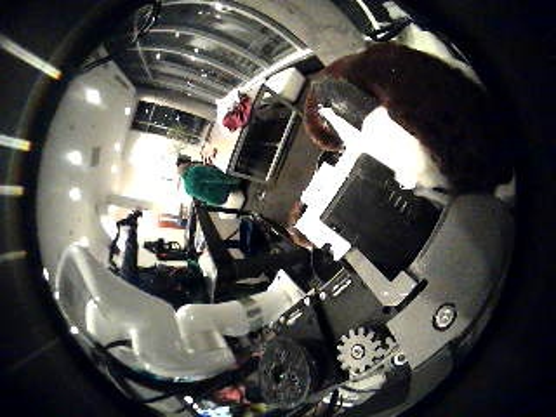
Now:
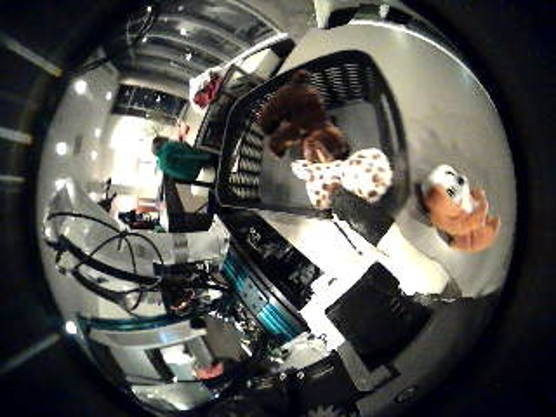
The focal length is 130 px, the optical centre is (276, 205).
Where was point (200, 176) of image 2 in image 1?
[229, 201]
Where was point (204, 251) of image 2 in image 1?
[276, 314]
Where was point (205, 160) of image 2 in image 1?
[235, 185]
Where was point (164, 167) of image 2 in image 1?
[190, 190]
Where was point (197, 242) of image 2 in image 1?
[269, 307]
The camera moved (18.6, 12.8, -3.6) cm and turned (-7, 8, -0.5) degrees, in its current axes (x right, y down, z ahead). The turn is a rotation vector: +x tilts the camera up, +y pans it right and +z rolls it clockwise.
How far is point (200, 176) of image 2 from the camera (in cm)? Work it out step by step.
Same point in image 1: (229, 201)
Lens distortion: too large to triangulate
Depth ≈ 182.6 cm
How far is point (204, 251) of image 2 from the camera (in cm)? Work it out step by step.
Same point in image 1: (276, 314)
Lens distortion: too large to triangulate
Depth ≈ 37.8 cm
